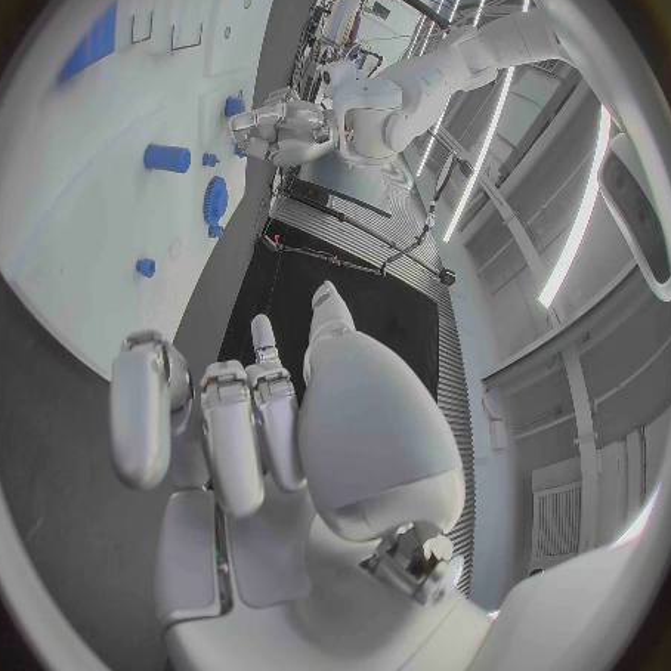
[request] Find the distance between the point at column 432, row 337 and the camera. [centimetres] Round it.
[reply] approximately 128 centimetres
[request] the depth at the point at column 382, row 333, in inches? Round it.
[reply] approximately 44 inches
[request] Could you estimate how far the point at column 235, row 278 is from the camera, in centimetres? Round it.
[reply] approximately 55 centimetres
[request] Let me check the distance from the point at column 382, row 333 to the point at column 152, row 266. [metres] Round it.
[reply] approximately 1.09 metres
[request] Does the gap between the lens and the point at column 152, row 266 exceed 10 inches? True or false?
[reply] false
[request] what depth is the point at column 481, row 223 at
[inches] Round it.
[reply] approximately 103 inches
